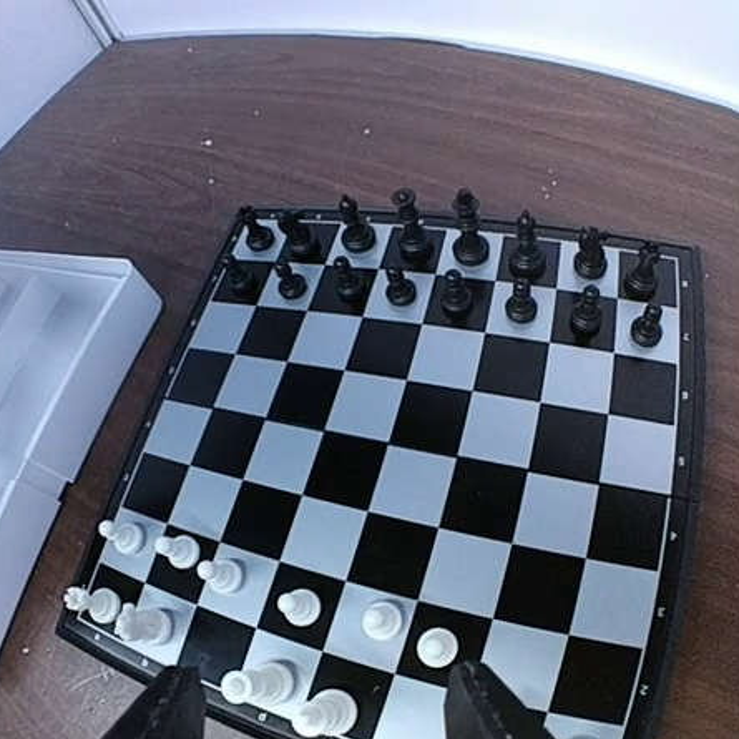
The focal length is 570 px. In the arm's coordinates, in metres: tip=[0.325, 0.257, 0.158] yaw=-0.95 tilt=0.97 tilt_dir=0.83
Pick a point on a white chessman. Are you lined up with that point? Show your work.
White chessman: at (331, 713)
Where the gripper would land if it went straight down: (421, 689)
Offset right in the picture ≈ -0.030 m
Offset up in the picture ≈ -0.007 m
Picture right, in the arm's axes = (cos(yaw), sin(yaw)) = (cos(-0.95), sin(-0.95)) = (0.582, -0.813)
Picture up, in the arm's axes = (-sin(yaw), cos(yaw)) = (0.813, 0.582)
Move = offset right × picture right + offset up × picture up = -0.030 × (0.582, -0.813) + (-0.007) × (0.813, 0.582) = (-0.023, 0.020) m
Target = tip + move = (0.325, 0.257) + (-0.023, 0.020) = (0.302, 0.277) m
Length of the move = √((-0.023)² + 0.020²) = 0.030 m
Lined up (within 0.02 m)? 0.030 ≥ 0.02, so no
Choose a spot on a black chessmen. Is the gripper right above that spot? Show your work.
Black chessmen: at (470, 248)
Where the gripper would land if it went straight down: (421, 689)
Offset right in the picture ≈ 0.048 m
Offset up in the picture ≈ 0.203 m
Picture right, in the arm's axes = (cos(yaw), sin(yaw)) = (cos(-0.95), sin(-0.95)) = (0.582, -0.813)
Picture up, in the arm's axes = (-sin(yaw), cos(yaw)) = (0.813, 0.582)
Move = offset right × picture right + offset up × picture up = 0.048 × (0.582, -0.813) + 0.203 × (0.813, 0.582) = (0.193, 0.079) m
Target = tip + move = (0.325, 0.257) + (0.193, 0.079) = (0.518, 0.336) m
Length of the move = √(0.193² + 0.079²) = 0.209 m
Lined up (within 0.02 m)? 0.209 ≥ 0.02, so no
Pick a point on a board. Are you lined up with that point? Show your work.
Board: at (482, 472)
Where the gripper would land if it went straight down: (421, 689)
Offset right in the picture ≈ 0.033 m
Offset up in the picture ≈ 0.088 m
Picture right, in the arm's axes = (cos(yaw), sin(yaw)) = (cos(-0.95), sin(-0.95)) = (0.582, -0.813)
Picture up, in the arm's axes = (-sin(yaw), cos(yaw)) = (0.813, 0.582)
Move = offset right × picture right + offset up × picture up = 0.033 × (0.582, -0.813) + 0.088 × (0.813, 0.582) = (0.091, 0.024) m
Target = tip + move = (0.325, 0.257) + (0.091, 0.024) = (0.416, 0.281) m
Length of the move = √(0.091² + 0.024²) = 0.094 m
Lined up (within 0.02 m)? 0.094 ≥ 0.02, so no
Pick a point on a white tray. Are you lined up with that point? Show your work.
White tray: at (35, 336)
Where the gripper would land if it went straight down: (421, 689)
Offset right in the picture ≈ -0.256 m
Offset up in the picture ≈ 0.231 m
Picture right, in the arm's axes = (cos(yaw), sin(yaw)) = (cos(-0.95), sin(-0.95)) = (0.582, -0.813)
Picture up, in the arm's axes = (-sin(yaw), cos(yaw)) = (0.813, 0.582)
Move = offset right × picture right + offset up × picture up = -0.256 × (0.582, -0.813) + 0.231 × (0.813, 0.582) = (0.039, 0.343) m
Target = tip + move = (0.325, 0.257) + (0.039, 0.343) = (0.364, 0.600) m
Length of the move = √(0.039² + 0.343²) = 0.345 m
Lined up (within 0.02 m)? 0.345 ≥ 0.02, so no
